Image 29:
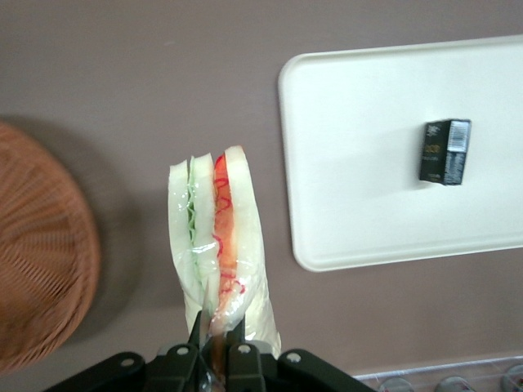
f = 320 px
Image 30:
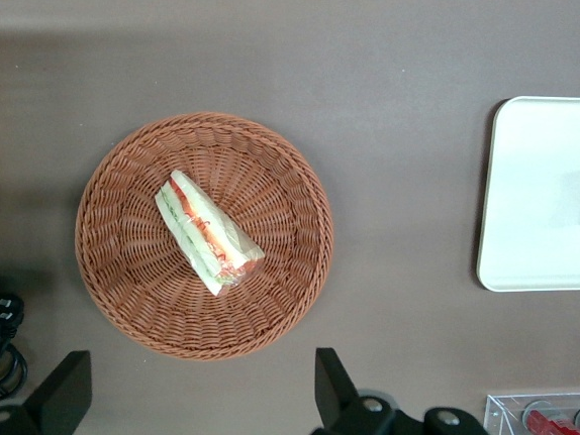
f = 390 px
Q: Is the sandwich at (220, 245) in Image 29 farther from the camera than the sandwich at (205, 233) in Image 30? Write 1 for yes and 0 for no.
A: 0
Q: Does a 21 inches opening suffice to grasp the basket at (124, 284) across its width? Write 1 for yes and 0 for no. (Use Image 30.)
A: 1
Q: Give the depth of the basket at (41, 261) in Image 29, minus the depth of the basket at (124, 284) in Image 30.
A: -4.0 inches
